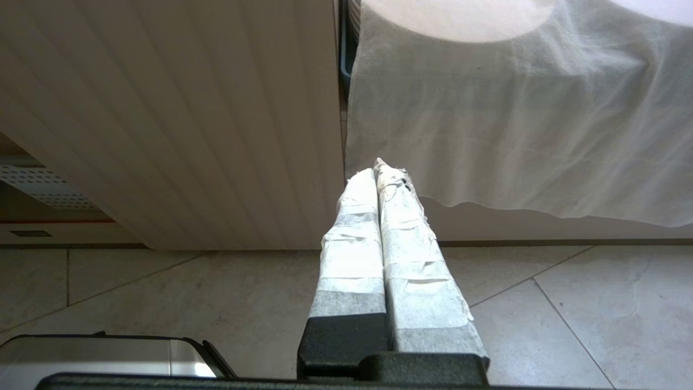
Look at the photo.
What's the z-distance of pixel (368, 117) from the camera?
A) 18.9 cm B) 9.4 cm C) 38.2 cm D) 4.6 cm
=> C
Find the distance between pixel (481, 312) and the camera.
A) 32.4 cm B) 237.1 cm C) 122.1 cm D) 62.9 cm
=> D
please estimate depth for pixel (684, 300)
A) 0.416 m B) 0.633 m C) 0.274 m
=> B
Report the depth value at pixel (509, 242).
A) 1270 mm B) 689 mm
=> B
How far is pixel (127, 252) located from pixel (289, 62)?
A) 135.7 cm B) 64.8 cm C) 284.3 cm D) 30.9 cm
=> B
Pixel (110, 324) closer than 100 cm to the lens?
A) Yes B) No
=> A
